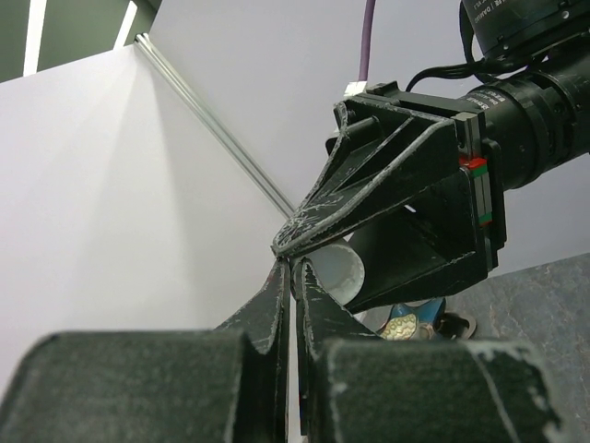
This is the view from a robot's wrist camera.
| nearer item, the spot at (362, 148) vs the spot at (172, 120) | spot at (362, 148) |
| closest to lens, the spot at (413, 246) or the spot at (207, 27) | spot at (413, 246) |
| camera-to-spot at (361, 314) distance (m) | 1.028 |
| nearest pick (the spot at (80, 130), the spot at (60, 48)) | spot at (80, 130) |
| the spot at (362, 148) / the spot at (361, 314) distance (m) | 0.905 |
